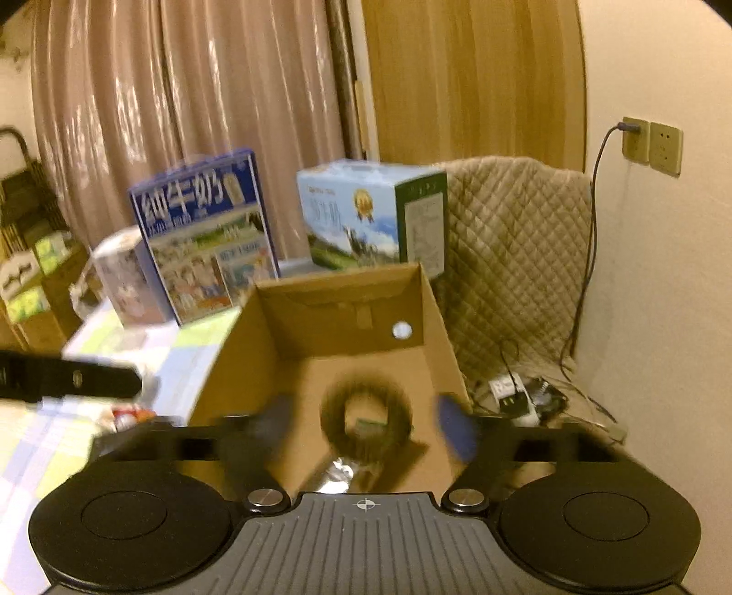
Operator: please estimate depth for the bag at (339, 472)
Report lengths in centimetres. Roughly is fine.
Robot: The bag at (339, 472) sits about 26 cm away.
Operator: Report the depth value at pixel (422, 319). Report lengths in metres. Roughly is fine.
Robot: Looks like 0.44 m.
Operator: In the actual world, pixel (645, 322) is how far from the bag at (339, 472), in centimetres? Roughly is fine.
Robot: 66 cm
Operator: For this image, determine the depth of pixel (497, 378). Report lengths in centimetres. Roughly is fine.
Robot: That's 75 cm.
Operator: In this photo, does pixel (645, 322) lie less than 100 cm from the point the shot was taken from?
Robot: yep
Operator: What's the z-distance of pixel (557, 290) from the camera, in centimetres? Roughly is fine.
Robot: It's about 73 cm away.
